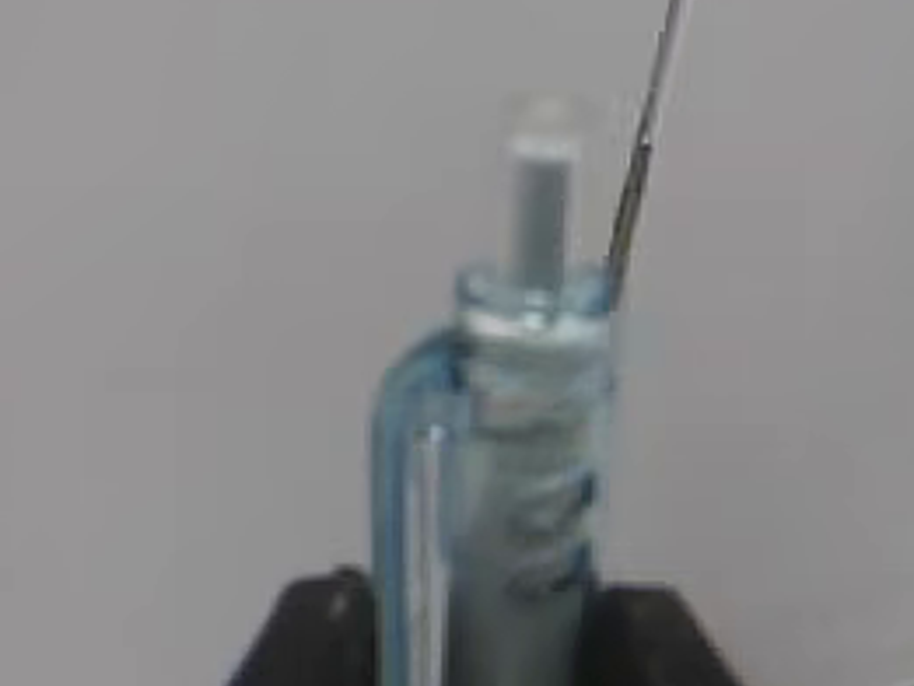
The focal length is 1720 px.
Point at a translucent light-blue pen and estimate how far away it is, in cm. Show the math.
Position in the image: (502, 631)
Endpoints: (380, 623), (579, 636)
Apparent span = sqrt((579 - 380)^2 + (636 - 623)^2) = 199 px
Actual span ≈ 1.3 cm
Distance from the camera = focal length * actual span / apparent span = 1720 * 1.3 / 199 = 11.2 cm
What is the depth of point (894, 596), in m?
0.489
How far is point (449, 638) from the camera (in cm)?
10.8
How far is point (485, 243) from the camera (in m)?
0.358
